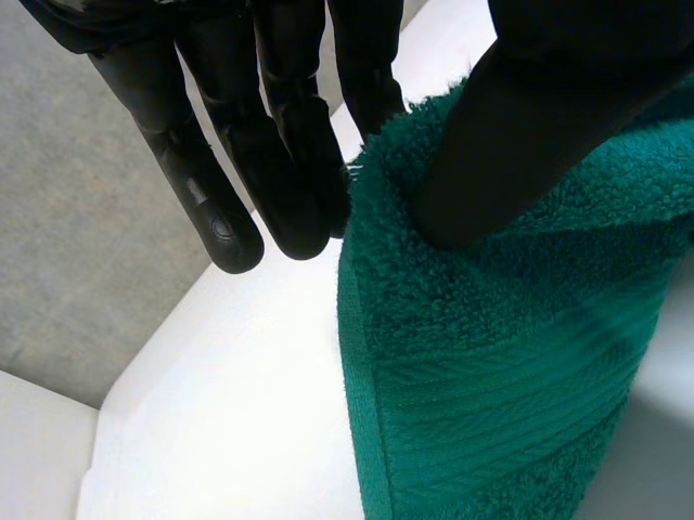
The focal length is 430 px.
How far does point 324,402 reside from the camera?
29.3cm

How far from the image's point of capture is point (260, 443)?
0.32m

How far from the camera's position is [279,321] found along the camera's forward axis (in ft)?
1.33

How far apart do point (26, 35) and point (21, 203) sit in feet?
0.68

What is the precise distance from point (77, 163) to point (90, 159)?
0.055 feet

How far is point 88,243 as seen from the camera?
608 mm

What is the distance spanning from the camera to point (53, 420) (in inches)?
22.75

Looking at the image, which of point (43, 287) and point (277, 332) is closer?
point (277, 332)

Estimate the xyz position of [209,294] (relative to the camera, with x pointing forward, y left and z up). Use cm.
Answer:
(59.9, 19.5, -4.3)

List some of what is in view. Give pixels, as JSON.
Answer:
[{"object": "terry cloth", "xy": [510, 358]}]

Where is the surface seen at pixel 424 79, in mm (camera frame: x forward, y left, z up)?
(508, -92, 221)

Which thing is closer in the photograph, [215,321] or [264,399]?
[264,399]

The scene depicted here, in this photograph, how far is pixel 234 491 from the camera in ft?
1.00

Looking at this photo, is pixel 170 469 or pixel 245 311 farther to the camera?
pixel 245 311

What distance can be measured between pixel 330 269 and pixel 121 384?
1.473 ft

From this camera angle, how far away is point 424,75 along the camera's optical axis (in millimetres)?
518

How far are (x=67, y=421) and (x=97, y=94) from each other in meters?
0.46

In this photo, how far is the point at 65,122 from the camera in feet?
1.83
